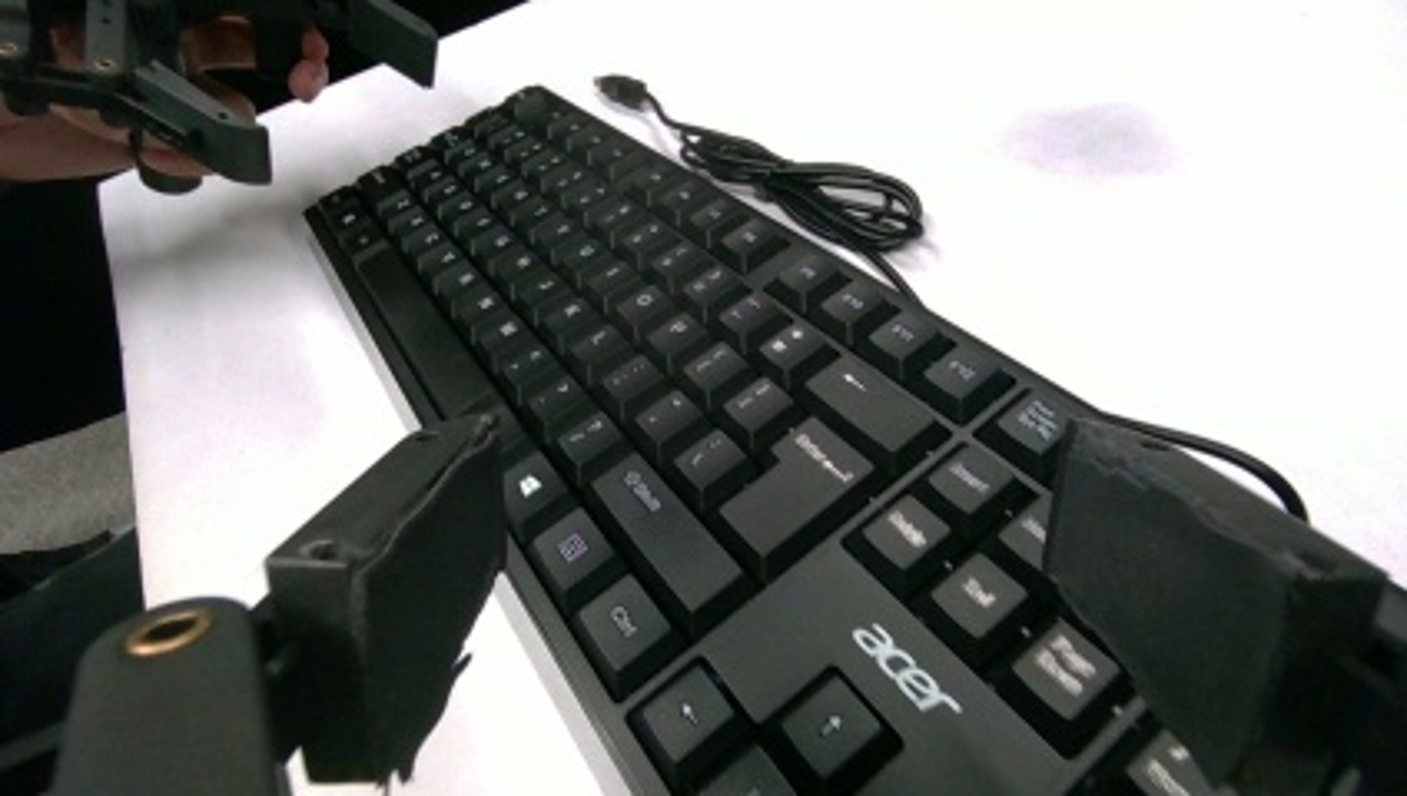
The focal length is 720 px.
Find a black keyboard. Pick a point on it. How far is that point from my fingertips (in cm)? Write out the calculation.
Where the fingertips would meet: at (759, 440), depth: about 11.2 cm
Black keyboard: at (778, 446), depth: about 17.2 cm
Forward = object depth - fingertip depth = 17.2 - 11.2 = 6.0 cm
Right of the fingertips: about 0.9 cm
Down from the fingertips: about 0.5 cm
Total distance = sqrt(forward^2 + right^2 + down^2) = sqrt(6.0^2 + 0.9^2 + 0.5^2) = 6.1 cm
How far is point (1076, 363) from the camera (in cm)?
19.1
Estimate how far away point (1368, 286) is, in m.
0.19
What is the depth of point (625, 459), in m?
0.18
